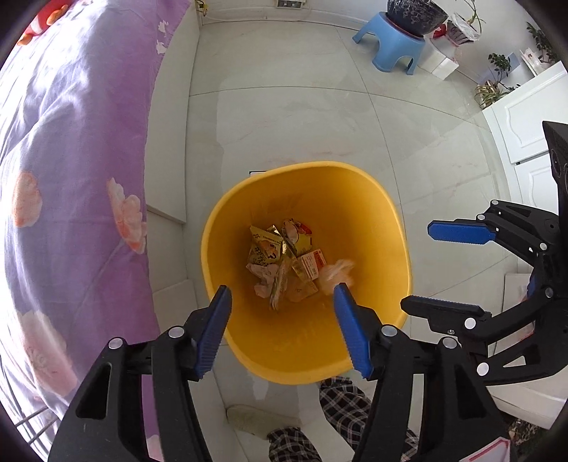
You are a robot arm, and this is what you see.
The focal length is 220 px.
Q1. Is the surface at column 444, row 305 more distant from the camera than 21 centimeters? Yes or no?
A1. No

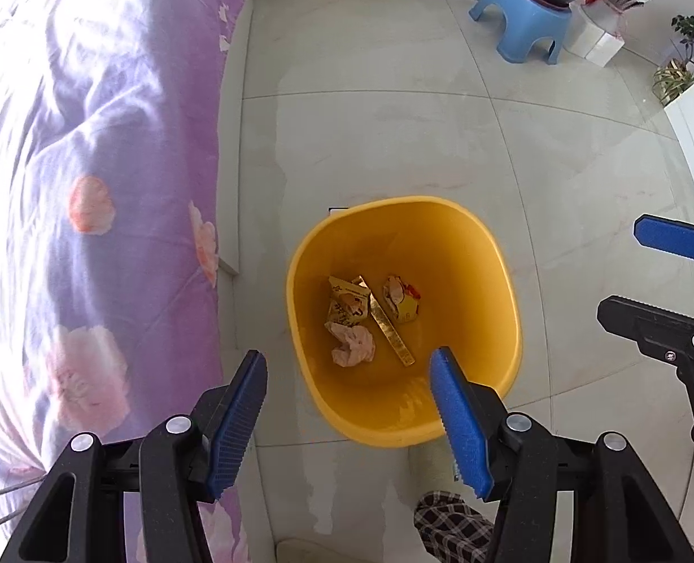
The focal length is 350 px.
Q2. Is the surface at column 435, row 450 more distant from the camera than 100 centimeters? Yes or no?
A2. No

